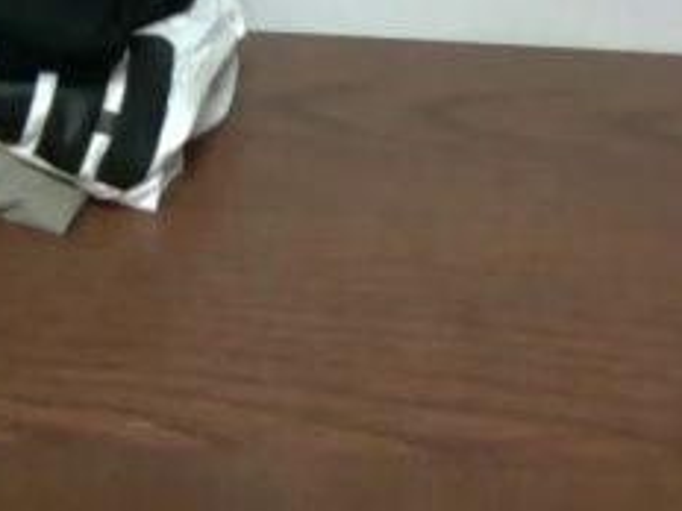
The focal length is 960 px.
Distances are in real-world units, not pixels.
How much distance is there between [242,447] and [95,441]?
0.159 feet

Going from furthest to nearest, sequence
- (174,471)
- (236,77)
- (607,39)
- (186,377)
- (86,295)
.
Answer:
(607,39) > (236,77) > (86,295) > (186,377) > (174,471)

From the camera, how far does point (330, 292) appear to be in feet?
1.302

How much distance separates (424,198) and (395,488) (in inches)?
7.01

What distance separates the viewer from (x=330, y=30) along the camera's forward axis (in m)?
0.609

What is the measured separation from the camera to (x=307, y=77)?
55.8cm

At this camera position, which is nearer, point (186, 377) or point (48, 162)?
point (186, 377)

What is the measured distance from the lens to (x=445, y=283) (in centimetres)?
40.6

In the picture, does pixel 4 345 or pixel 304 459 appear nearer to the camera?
pixel 304 459

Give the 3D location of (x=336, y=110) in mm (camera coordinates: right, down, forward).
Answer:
(-2, -81, 525)

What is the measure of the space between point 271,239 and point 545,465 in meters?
0.161

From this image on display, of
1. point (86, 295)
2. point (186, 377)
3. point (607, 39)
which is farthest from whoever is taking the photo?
point (607, 39)

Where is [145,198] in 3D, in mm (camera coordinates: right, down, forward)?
(-87, -26, 432)

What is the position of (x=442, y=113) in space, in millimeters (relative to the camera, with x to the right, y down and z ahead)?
(58, -81, 532)

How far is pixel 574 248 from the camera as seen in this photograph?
0.430m

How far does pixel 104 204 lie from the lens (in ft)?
1.447

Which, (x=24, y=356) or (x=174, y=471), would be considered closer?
(x=174, y=471)

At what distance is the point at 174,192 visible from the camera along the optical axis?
45.2cm

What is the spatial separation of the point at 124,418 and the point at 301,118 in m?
0.228

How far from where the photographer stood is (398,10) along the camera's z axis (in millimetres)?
600

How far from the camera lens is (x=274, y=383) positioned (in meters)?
0.353

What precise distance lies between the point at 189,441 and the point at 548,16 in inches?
15.48

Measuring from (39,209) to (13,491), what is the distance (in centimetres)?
14.5
